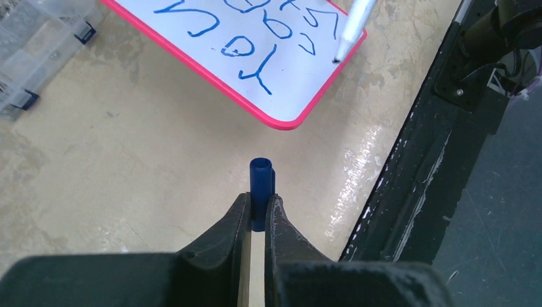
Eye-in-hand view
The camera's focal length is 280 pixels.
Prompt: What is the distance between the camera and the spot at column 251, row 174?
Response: Around 134 mm.

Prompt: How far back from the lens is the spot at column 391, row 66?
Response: Around 414 mm.

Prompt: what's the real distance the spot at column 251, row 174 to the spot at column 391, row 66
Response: Around 367 mm.

